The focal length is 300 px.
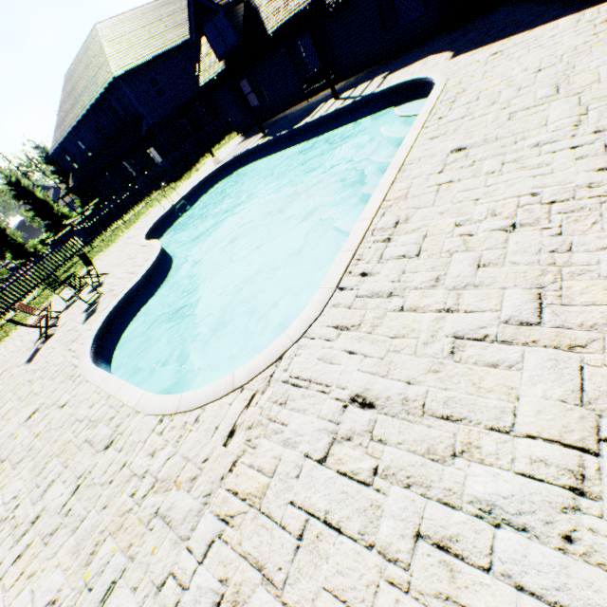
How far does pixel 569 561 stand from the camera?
1.76 m

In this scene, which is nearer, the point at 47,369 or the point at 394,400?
the point at 394,400

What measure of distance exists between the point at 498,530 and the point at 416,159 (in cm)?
604

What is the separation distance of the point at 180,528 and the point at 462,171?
6.21m

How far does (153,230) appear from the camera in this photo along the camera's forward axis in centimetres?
1440

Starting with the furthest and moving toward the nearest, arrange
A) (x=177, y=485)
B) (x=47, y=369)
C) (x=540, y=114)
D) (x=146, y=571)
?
(x=47, y=369) > (x=540, y=114) > (x=177, y=485) > (x=146, y=571)

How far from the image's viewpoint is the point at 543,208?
11.9ft

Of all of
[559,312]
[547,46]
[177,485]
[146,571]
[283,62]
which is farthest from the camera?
[283,62]

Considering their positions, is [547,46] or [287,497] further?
[547,46]

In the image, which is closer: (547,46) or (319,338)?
(319,338)

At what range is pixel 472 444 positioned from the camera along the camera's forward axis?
2367 mm

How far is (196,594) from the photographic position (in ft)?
8.48

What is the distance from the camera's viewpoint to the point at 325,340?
12.7 feet

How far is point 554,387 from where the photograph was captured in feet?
7.75

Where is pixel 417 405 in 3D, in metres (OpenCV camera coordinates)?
(1.04, 0.93, 2.77)

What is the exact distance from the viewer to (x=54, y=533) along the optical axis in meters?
3.87

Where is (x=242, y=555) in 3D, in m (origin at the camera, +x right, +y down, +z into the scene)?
(-0.53, 2.18, 2.62)

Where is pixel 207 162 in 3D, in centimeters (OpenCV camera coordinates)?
(-644, -942, 2030)

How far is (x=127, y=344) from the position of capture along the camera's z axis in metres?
8.90

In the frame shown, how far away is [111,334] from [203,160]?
16858mm

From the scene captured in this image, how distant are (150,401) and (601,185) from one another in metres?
6.59

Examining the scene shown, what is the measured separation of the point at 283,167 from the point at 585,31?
11693 mm

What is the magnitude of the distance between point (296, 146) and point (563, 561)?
15558 mm
